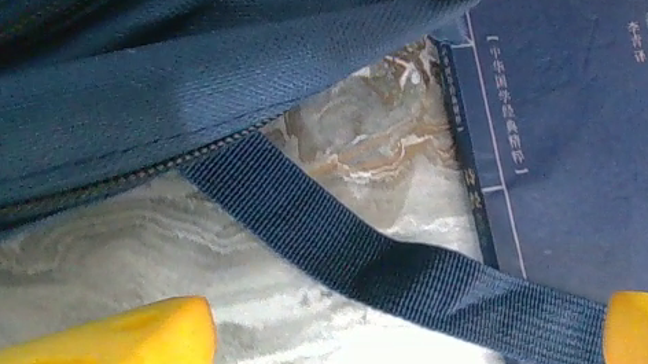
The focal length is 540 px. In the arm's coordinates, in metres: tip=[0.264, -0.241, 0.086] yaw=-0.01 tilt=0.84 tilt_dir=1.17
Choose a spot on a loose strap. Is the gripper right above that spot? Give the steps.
Loose strap: pixel (393, 267)
Going straight down, the gripper lands at: (302, 309)
Error right in the picture: about 0.026 m
Error up in the picture: about 0.012 m
Picture right, in the arm's axes = (cos(yaw), sin(yaw)) = (cos(-0.01), sin(-0.01)) = (1.000, -0.010)
Picture up, in the arm's axes = (-sin(yaw), cos(yaw)) = (0.010, 1.000)
Move = error right * picture right + error up * picture up = 0.026 * (1.000, -0.010) + 0.012 * (0.010, 1.000) = (0.026, 0.012) m
New position = tip + move = (0.264, -0.241) + (0.026, 0.012) = (0.290, -0.229) m
Length of the move = sqrt(0.026^2 + 0.012^2) = 0.029 m
Lined up (within 0.02 m)? 0.029 >= 0.02, so no
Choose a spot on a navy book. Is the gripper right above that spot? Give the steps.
Navy book: pixel (640, 164)
Going straight down, the gripper lands at: (302, 309)
Error right in the picture: about 0.116 m
Error up in the picture: about 0.049 m
Picture right, in the arm's axes = (cos(yaw), sin(yaw)) = (cos(-0.01), sin(-0.01)) = (1.000, -0.010)
Picture up, in the arm's axes = (-sin(yaw), cos(yaw)) = (0.010, 1.000)
Move = error right * picture right + error up * picture up = 0.116 * (1.000, -0.010) + 0.049 * (0.010, 1.000) = (0.116, 0.048) m
New position = tip + move = (0.264, -0.241) + (0.116, 0.048) = (0.380, -0.193) m
Length of the move = sqrt(0.116^2 + 0.048^2) = 0.126 m
Lined up (within 0.02 m)? 0.126 >= 0.02, so no
